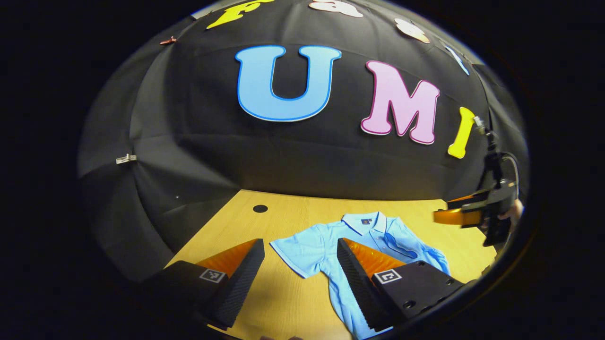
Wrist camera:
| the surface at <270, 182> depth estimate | 22.7 inches |
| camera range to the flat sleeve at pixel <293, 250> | 12.8 inches |
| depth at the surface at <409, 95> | 14.1 inches |
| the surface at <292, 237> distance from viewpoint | 14.7 inches |
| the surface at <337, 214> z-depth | 19.8 inches |
